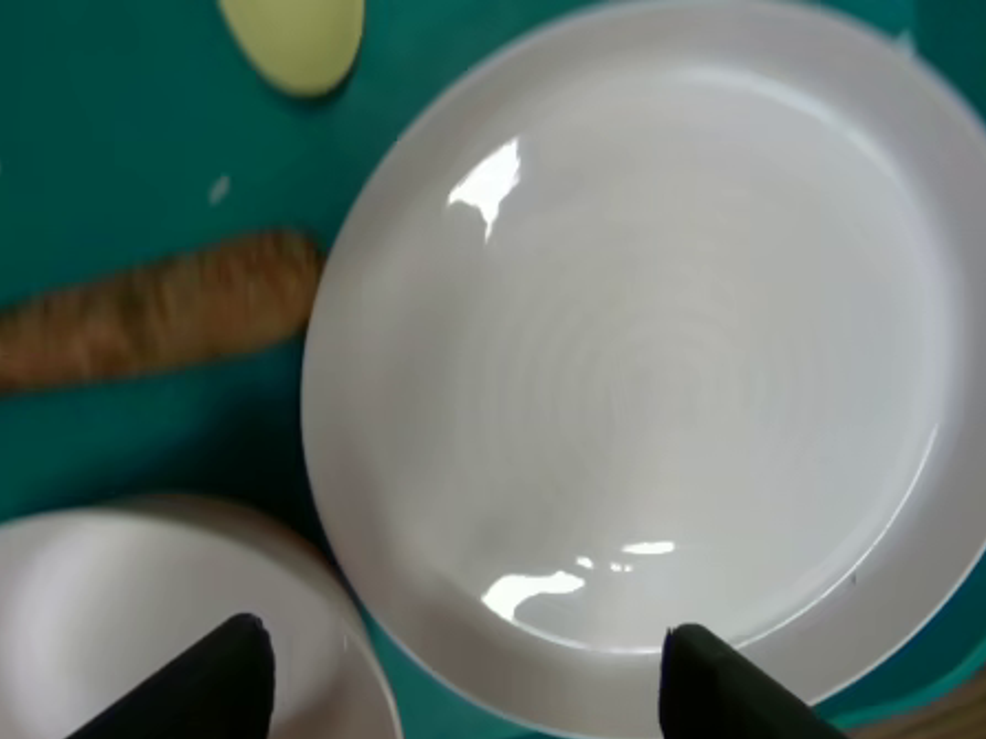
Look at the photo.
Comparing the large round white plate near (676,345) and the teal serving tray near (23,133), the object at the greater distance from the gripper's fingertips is the teal serving tray.
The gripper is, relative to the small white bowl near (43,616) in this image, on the right.
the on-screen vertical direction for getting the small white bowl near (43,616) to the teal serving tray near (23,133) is up
